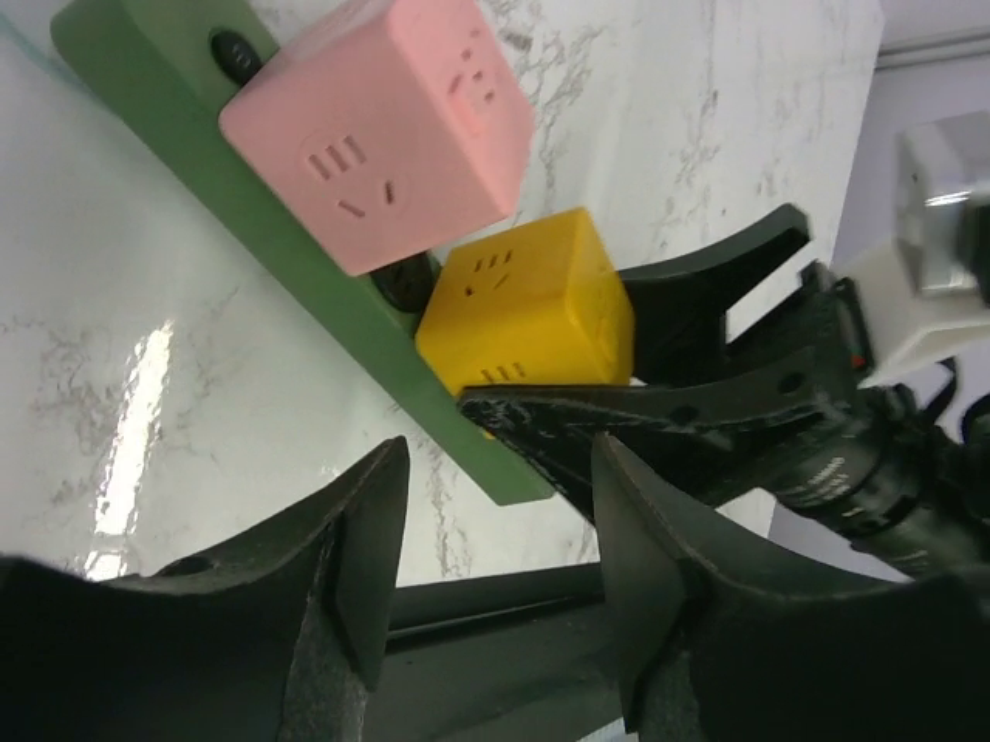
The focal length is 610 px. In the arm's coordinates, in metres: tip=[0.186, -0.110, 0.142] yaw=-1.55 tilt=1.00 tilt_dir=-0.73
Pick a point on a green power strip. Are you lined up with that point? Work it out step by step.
Green power strip: at (143, 53)
Where the gripper would land if lowered straight down: (246, 369)
Error right in the image ≈ -0.044 m
Error up in the image ≈ 0.097 m
Image right, in the arm's axes = (cos(yaw), sin(yaw)) = (cos(-1.55), sin(-1.55)) = (0.021, -1.000)
Image up, in the arm's axes = (-sin(yaw), cos(yaw)) = (1.000, 0.021)
Move = error right * image right + error up * image up = -0.044 * (0.021, -1.000) + 0.097 * (1.000, 0.021) = (0.096, 0.046) m
Target = tip + move = (0.186, -0.110) + (0.096, 0.046) = (0.282, -0.064) m
Distance to move = sqrt(0.096^2 + 0.046^2) = 0.106 m
Lined up (within 0.02 m)? 0.106 >= 0.02, so no
